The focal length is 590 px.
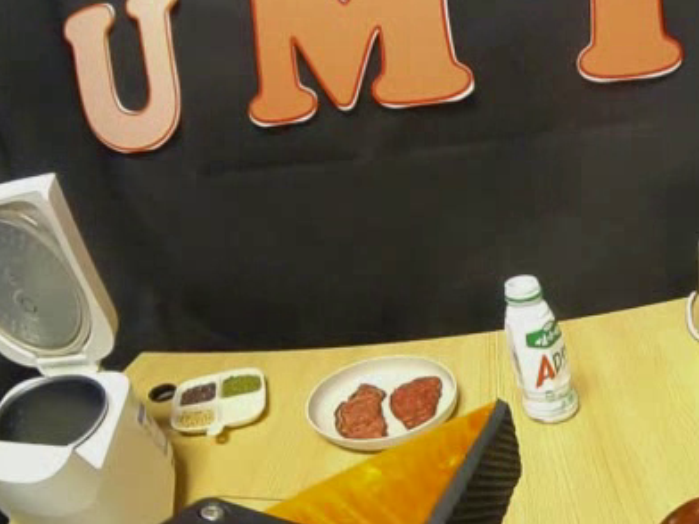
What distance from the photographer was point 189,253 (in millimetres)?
1055

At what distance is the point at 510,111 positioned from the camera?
78.2 cm

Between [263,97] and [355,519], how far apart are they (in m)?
0.846

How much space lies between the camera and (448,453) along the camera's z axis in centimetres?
13.4

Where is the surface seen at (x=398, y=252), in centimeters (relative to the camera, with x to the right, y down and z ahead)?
(8.1, -1.9, 93.0)

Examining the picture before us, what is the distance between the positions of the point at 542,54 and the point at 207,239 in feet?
2.222

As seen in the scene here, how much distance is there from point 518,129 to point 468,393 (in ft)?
1.414

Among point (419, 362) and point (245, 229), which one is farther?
point (245, 229)

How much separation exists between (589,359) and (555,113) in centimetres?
40.3

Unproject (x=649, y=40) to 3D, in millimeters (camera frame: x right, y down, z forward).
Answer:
(416, -367, 680)

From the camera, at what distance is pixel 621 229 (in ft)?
2.660

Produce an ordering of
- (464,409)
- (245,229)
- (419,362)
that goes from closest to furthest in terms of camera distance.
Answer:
(464,409)
(419,362)
(245,229)

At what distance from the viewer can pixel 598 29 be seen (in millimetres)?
695

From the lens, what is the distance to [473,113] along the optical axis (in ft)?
2.618

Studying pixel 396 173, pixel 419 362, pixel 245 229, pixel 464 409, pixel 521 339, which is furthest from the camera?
pixel 245 229

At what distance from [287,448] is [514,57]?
681 millimetres

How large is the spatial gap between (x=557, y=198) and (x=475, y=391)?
35.9cm

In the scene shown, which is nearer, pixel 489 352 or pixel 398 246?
pixel 489 352

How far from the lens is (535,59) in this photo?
740 mm

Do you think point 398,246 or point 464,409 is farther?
point 398,246

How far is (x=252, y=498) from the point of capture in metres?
0.626

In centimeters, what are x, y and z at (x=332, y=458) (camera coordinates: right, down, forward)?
(-4.6, 26.2, 66.1)

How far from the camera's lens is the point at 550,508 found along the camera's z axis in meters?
0.473
